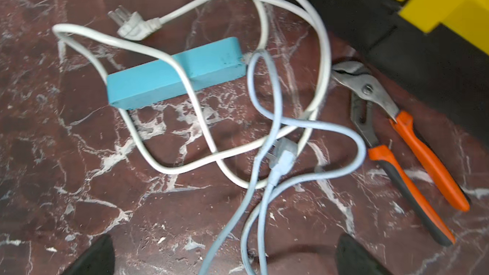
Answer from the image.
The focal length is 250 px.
Cropping away the half of the image with the plug at (135, 28), which half would be kept, right or left?
Right
Does a leftward nudge carry the plug at (135, 28) toward the centre or away from the centre of the image?
Away from the centre
Treating the picture as a map oriented with north at the top, which is further south: the teal block at (147, 83) or the plug at (135, 28)?
The teal block
